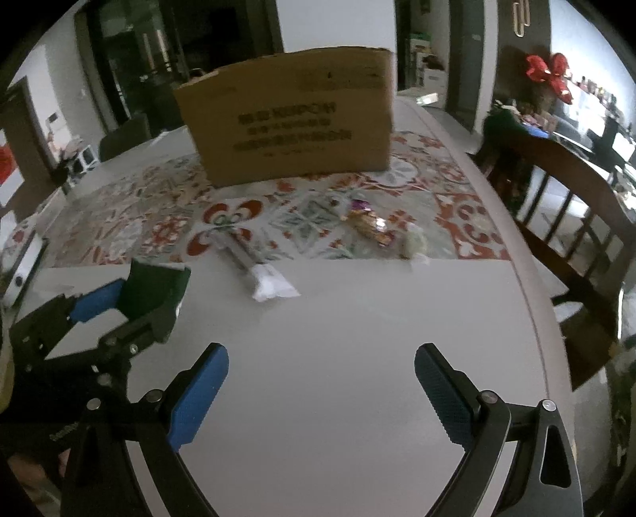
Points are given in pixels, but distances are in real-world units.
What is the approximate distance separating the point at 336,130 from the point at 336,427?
0.883 ft

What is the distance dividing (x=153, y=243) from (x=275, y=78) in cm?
23.4

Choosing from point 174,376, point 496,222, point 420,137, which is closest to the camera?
point 174,376

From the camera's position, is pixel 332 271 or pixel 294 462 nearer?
pixel 294 462

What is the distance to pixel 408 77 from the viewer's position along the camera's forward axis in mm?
2611

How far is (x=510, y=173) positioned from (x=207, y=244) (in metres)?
0.50

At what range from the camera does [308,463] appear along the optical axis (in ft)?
0.38

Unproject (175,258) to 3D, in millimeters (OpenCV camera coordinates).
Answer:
(-157, -17, 229)

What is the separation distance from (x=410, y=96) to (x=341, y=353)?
1.98m

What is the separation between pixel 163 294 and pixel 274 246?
0.368 feet

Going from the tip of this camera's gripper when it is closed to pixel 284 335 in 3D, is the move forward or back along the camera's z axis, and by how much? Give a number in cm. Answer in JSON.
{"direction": "forward", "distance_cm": 4.0}

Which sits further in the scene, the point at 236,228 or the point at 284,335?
the point at 236,228

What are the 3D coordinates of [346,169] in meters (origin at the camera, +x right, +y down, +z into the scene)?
(0.030, -0.126, 0.277)

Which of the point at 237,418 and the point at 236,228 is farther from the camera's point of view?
the point at 236,228

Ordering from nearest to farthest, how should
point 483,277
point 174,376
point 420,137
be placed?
point 174,376 < point 483,277 < point 420,137

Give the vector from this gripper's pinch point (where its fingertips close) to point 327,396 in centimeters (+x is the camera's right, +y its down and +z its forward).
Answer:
(0.3, 4.1, 1.2)

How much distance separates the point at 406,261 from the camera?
19.6 cm

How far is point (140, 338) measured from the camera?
3.87 inches

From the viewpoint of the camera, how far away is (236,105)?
0.661 ft

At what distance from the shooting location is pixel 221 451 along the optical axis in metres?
0.12

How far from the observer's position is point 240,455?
0.12 meters

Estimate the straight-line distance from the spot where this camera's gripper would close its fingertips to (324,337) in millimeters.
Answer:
37

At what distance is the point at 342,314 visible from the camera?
0.17 meters

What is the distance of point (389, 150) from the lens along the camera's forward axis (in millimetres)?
252

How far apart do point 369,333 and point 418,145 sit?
31.1 cm

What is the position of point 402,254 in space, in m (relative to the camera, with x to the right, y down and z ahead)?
(0.068, -0.017, 0.200)

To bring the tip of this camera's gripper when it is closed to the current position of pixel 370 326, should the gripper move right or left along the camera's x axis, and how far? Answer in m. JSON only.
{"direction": "right", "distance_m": 0.033}
